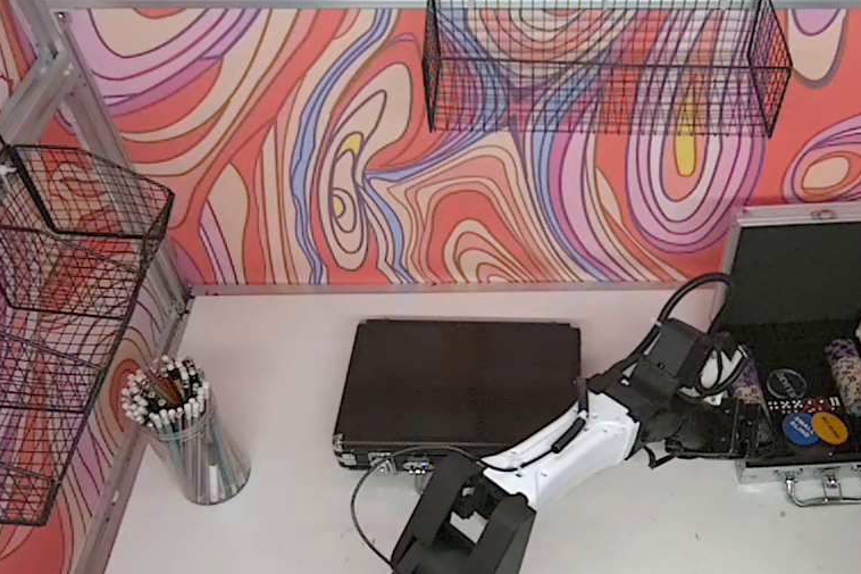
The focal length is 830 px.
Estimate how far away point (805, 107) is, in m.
1.035
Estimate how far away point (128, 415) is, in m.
0.863
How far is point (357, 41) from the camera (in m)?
0.975
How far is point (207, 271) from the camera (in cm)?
123.3
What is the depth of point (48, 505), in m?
0.678
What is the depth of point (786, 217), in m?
0.962
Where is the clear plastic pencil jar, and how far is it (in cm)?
(166, 393), 91.1 cm
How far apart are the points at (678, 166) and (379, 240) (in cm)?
43.3
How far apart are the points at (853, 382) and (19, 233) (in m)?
0.938
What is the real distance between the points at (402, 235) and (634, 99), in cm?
37.7
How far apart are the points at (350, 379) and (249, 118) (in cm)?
35.1
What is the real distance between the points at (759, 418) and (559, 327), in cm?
30.0
